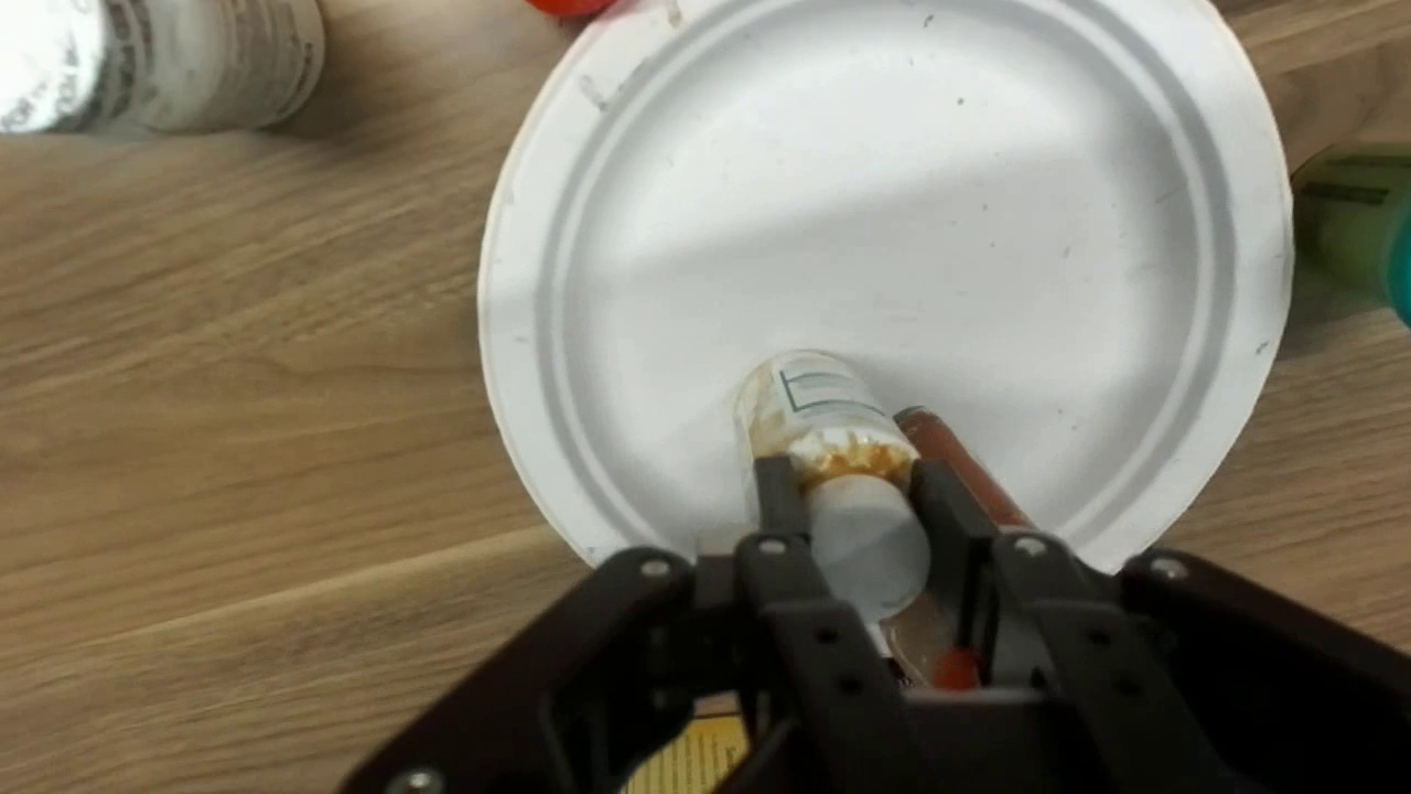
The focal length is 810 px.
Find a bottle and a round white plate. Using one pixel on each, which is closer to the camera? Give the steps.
Bottle: at (810, 417), depth ≈ 18.1 cm
Round white plate: at (943, 189), depth ≈ 22.2 cm
Depths: 18.1 < 22.2
Closer to the camera: bottle
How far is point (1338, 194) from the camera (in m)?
0.209
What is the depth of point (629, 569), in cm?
11.8
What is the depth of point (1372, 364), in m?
0.250
